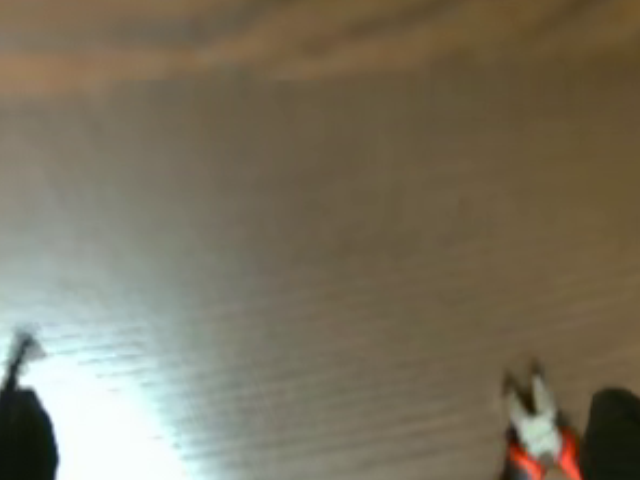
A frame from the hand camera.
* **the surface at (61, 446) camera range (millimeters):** 254
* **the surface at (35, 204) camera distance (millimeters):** 233
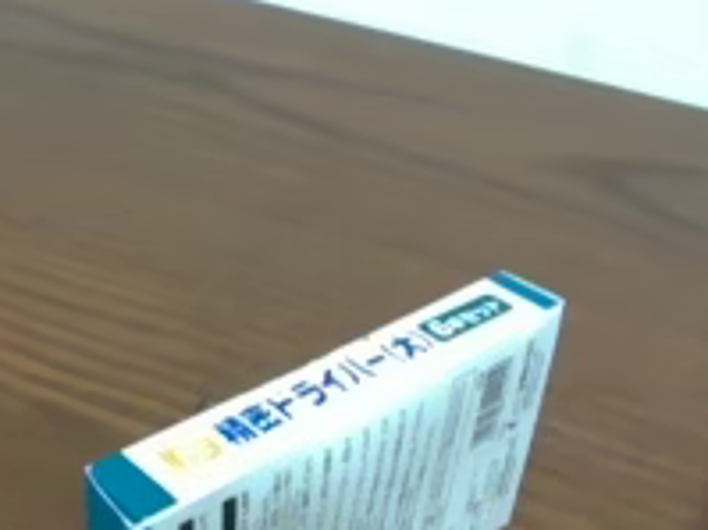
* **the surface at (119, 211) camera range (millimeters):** 450
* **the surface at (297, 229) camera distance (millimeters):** 459
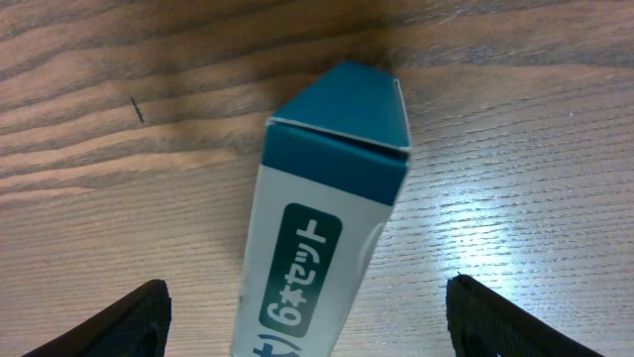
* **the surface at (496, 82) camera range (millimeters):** 109
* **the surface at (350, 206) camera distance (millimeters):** 46
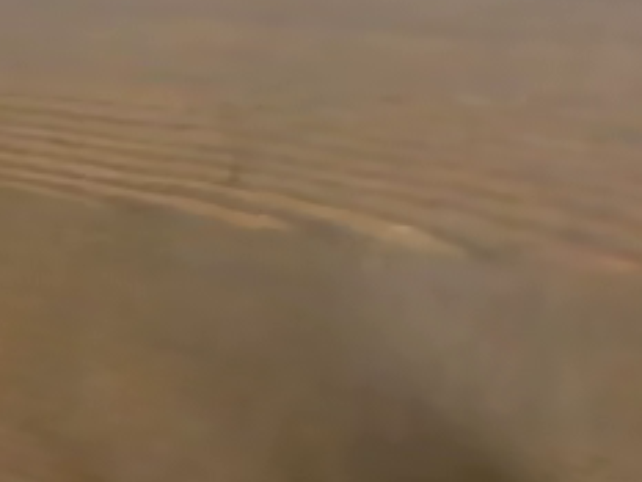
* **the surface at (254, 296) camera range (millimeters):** 316
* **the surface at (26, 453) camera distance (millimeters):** 268
